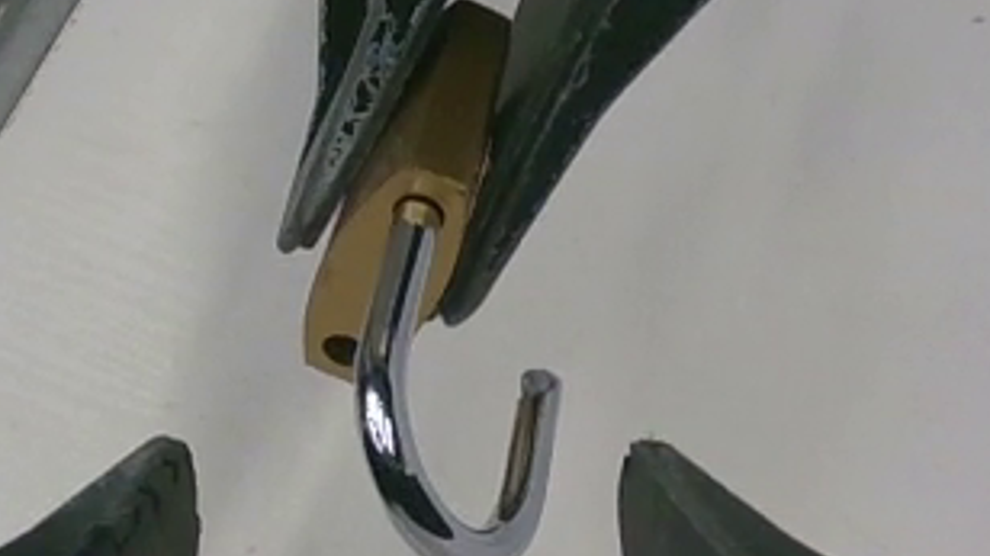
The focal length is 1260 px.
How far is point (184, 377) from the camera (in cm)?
32.3
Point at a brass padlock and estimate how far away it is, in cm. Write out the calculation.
Location: (429, 155)
Opposite edges: (364, 172), (468, 217)
Apparent size = √((468 − 364)² + (217 − 172)²) = 113 px
Physical size ≈ 1.6 cm
Depth = focal length × physical size / apparent size = 1260 × 1.6 / 113 = 17.8 cm
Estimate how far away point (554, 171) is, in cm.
18.4
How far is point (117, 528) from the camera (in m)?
0.112
